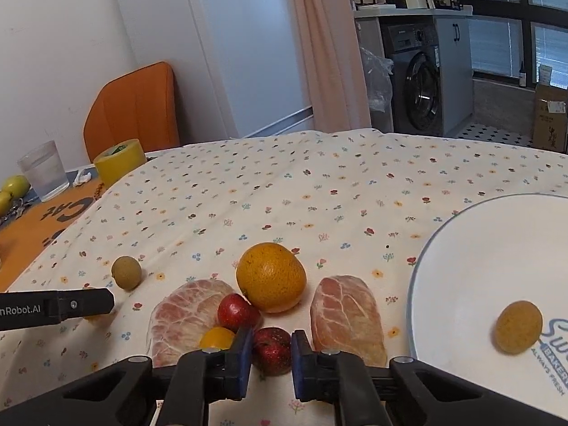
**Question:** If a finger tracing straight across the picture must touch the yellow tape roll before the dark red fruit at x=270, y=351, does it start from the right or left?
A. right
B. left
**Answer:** B. left

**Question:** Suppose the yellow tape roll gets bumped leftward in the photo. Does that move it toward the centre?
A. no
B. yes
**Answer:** A. no

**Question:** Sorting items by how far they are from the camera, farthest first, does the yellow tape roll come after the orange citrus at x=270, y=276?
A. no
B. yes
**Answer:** A. no

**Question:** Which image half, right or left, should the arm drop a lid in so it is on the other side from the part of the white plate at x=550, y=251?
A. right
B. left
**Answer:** B. left

